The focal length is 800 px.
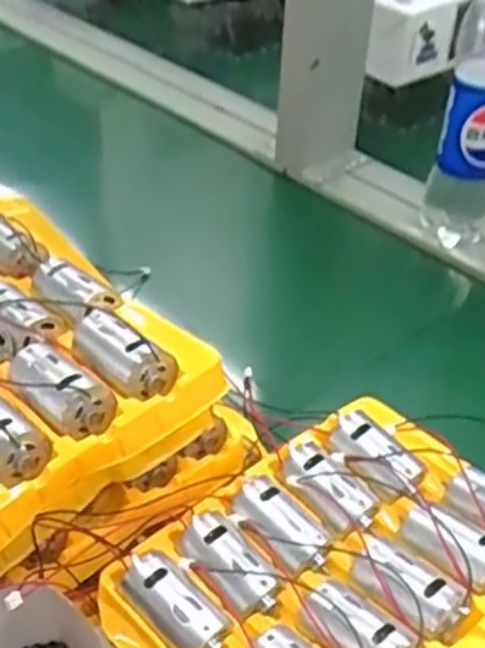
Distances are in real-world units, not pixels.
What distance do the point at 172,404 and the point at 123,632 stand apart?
127 mm

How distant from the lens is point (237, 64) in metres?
1.25

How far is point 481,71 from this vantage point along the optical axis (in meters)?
0.74

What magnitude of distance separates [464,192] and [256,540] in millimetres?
473

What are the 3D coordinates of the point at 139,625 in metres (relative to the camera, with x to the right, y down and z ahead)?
(-0.055, 0.161, 0.406)

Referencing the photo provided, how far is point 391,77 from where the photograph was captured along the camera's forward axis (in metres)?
0.97

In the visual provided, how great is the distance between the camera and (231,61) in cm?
125.8

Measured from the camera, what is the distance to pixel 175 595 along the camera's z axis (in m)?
0.39

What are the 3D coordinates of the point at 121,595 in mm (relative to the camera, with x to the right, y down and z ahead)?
(-65, 146, 411)

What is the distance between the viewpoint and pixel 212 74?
1.28m

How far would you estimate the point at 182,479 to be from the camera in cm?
48.3

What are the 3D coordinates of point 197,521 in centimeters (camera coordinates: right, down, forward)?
(-2.5, 11.0, 43.6)

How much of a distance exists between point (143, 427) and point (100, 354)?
5.4 cm

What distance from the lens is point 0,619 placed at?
1.287ft

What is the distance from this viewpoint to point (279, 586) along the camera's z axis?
1.393 ft

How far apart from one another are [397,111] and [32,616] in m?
0.76

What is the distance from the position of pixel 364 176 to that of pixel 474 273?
7.41 inches
